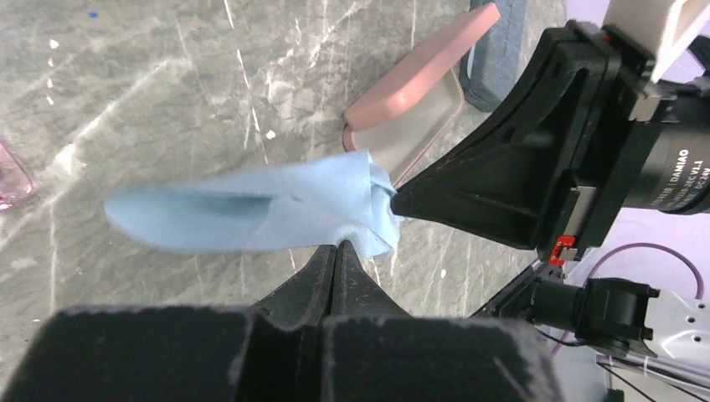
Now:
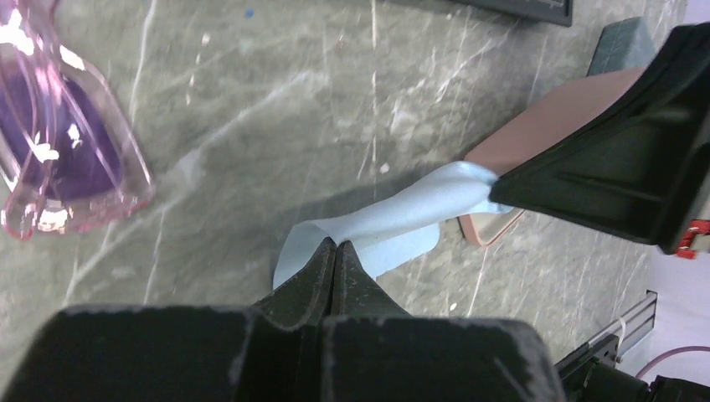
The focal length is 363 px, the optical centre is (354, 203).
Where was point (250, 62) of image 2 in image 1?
[106, 58]
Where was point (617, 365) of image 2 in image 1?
[564, 281]
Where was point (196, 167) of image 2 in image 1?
[75, 160]
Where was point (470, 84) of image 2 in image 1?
[343, 45]
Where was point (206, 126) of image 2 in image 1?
[76, 122]
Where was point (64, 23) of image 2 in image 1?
out of view
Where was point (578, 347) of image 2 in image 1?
[521, 271]
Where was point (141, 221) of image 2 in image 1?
[30, 215]
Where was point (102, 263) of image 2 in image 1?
[0, 257]
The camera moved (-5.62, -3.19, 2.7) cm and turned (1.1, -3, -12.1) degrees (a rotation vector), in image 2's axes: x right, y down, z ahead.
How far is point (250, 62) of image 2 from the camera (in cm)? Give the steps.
In image 1: (106, 58)
Lens distortion: small
Without the rotation = (106, 58) rotated by (-1.1, 3, 12.1) degrees = (168, 26)
Shift in x = 168 − 250 = -82 px
Pixels from centre = 168 − 354 = -186 px
Depth = (focal length × move right − pixels from centre × move ahead) / shift = (363 × (-5.62) − (-186) × 2.7) / (-82) = (-2040.06 − (-502.2)) / (-82) = -1537.86 / (-82) = 18.8 cm
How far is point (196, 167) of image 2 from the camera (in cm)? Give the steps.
In image 1: (75, 160)
Lens distortion: small
Without the rotation = (75, 160) rotated by (-1.1, 3, 12.1) degrees = (119, 115)
Shift in x = 119 − 196 = -77 px
Pixels from centre = 119 − 354 = -235 px
Depth = (focal length × move right − pixels from centre × move ahead) / shift = (363 × (-5.62) − (-235) × 2.7) / (-77) = (-2040.06 − (-634.5)) / (-77) = -1405.56 / (-77) = 18.3 cm
